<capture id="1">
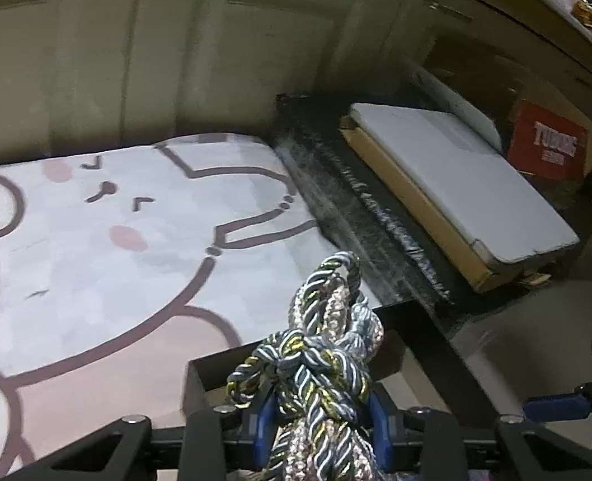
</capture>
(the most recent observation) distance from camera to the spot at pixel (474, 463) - 7.3 cm
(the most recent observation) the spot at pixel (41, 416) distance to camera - 17.9 cm
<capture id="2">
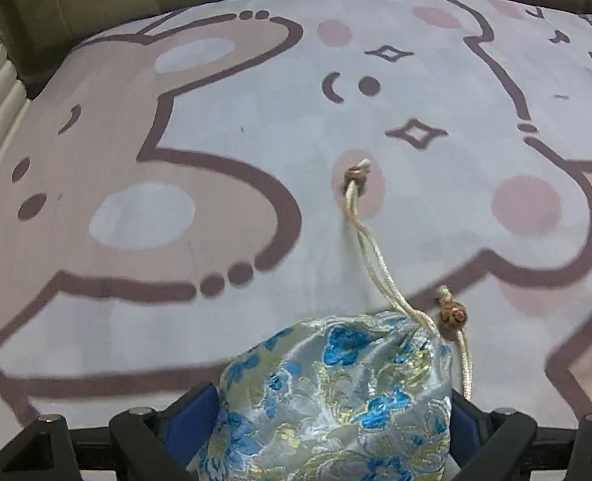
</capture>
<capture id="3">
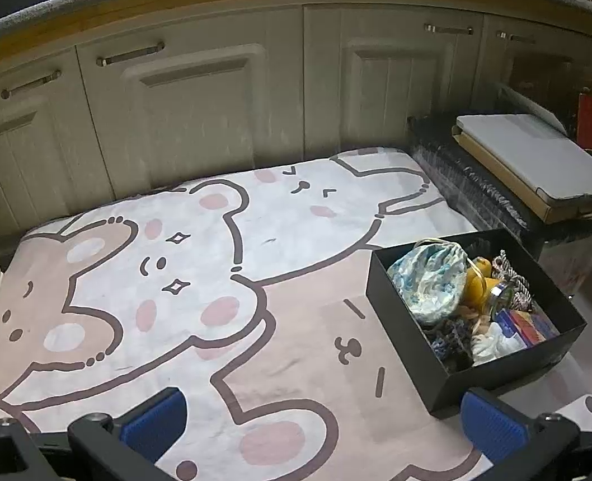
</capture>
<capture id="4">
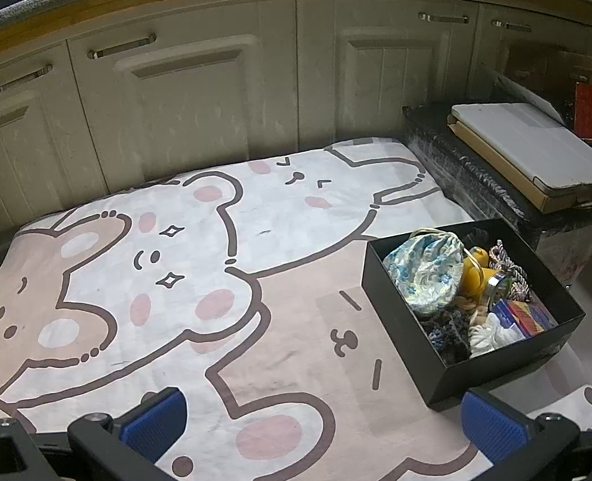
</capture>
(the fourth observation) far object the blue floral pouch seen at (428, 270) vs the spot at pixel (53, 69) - the spot at pixel (53, 69)
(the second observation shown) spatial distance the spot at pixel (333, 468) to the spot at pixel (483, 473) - 5.2 cm
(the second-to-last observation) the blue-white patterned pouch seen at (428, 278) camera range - 37.7 cm
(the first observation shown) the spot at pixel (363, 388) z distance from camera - 10.4 cm
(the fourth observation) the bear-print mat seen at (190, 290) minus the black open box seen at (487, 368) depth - 15.3 cm
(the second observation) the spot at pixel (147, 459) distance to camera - 7.3 cm
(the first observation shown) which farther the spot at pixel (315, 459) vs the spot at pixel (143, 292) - the spot at pixel (143, 292)
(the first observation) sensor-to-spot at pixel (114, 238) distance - 31.8 cm
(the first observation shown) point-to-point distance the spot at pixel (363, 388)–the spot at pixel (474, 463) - 4.4 cm
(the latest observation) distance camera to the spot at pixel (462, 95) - 74.4 cm
